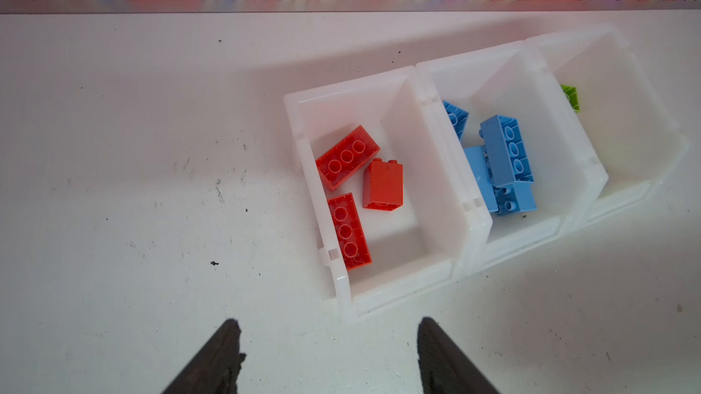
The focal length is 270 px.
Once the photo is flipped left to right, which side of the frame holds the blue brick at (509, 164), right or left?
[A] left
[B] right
A
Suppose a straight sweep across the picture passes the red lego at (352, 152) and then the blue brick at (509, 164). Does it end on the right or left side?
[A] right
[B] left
A
